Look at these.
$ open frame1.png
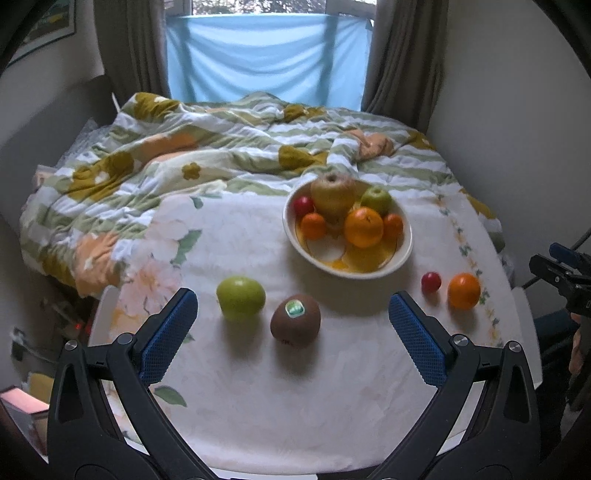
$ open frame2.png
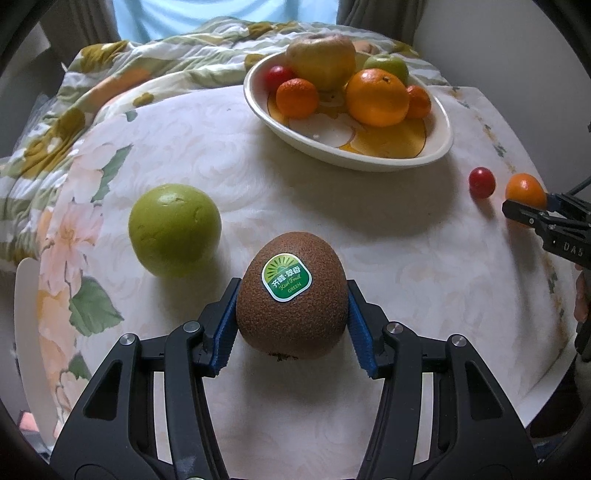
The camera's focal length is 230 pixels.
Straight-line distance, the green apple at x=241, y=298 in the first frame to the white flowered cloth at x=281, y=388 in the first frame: 0.110 metres.
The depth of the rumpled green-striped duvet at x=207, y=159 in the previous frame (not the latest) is 0.701 metres.
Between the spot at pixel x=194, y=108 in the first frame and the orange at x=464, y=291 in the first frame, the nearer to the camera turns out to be the orange at x=464, y=291 in the first frame.
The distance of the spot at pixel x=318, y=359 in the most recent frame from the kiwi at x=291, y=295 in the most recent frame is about 0.061 metres.
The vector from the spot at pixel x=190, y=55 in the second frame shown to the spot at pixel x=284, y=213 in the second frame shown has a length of 0.779 metres.
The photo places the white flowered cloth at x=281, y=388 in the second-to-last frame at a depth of 0.200 metres.
